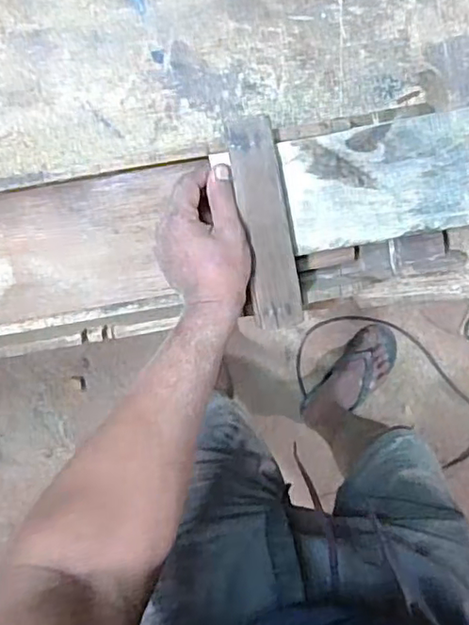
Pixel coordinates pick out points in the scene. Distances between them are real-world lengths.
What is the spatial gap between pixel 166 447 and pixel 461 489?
1.260 metres

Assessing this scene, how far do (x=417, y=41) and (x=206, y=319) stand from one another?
1.183 ft

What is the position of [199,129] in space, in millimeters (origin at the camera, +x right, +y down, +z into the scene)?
(-35, -194, 606)

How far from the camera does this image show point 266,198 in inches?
20.26

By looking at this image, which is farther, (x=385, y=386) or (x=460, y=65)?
(x=385, y=386)

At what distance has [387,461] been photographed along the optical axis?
778 mm

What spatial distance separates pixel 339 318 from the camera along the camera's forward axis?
4.270ft

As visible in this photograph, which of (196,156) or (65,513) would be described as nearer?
(65,513)

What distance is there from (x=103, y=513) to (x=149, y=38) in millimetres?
450

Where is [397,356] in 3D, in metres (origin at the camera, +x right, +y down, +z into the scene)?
(0.377, 0.096, 1.327)

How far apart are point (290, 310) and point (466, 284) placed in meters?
0.232

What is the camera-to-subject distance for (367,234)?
539 millimetres

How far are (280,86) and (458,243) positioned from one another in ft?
0.842

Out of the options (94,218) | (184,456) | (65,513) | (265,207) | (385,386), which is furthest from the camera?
(385,386)

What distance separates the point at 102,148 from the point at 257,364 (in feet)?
2.645

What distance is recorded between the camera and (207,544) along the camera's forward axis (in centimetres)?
56.3

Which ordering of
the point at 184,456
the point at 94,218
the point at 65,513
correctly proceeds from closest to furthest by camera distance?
the point at 65,513 → the point at 184,456 → the point at 94,218

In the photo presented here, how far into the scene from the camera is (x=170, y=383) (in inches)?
17.74

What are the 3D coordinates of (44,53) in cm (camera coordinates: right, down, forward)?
(-19.1, -26.5, 59.2)

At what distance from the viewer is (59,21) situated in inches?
22.90

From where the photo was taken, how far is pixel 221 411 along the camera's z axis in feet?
2.642

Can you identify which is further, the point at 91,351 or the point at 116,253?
the point at 91,351

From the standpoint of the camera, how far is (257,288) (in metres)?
0.539
